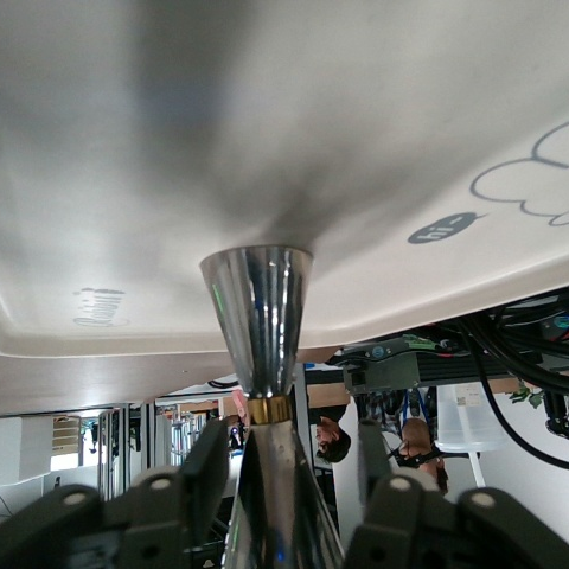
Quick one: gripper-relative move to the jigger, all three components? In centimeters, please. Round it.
Left 0 cm, down 0 cm, back 3 cm.
